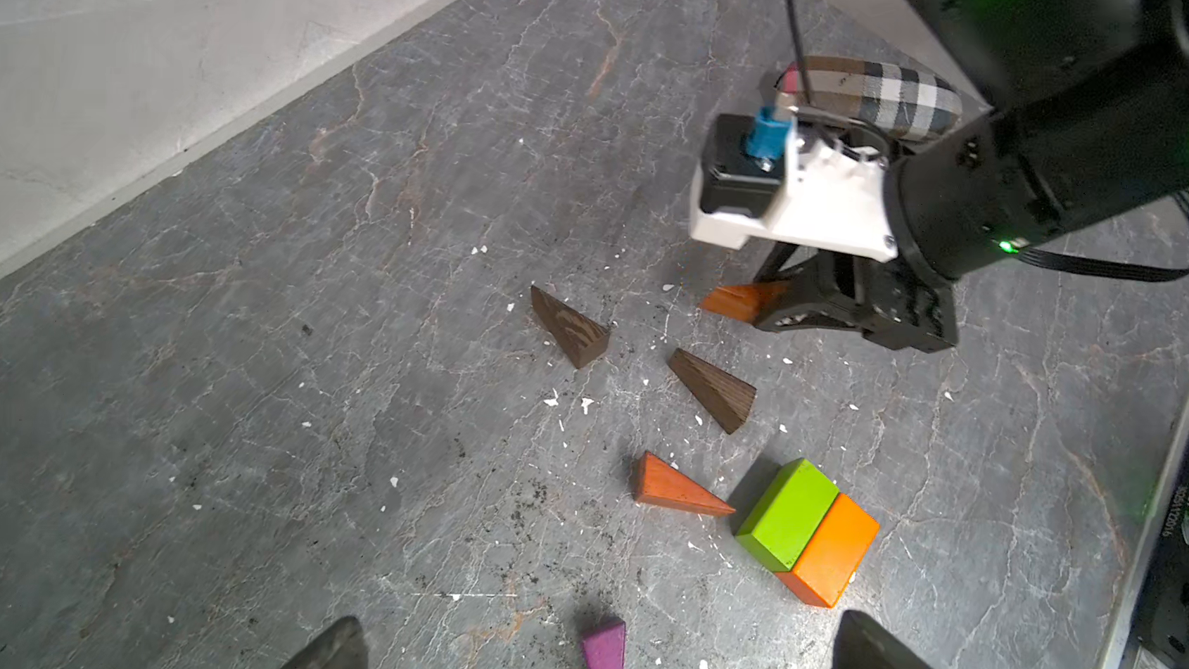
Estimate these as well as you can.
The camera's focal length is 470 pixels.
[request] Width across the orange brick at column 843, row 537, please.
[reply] About 31 mm, judging by the image.
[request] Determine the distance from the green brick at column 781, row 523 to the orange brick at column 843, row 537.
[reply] Looks like 38 mm.
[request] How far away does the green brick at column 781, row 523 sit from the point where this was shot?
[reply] 284 mm, roughly.
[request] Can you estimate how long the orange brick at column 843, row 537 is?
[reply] It's 64 mm long.
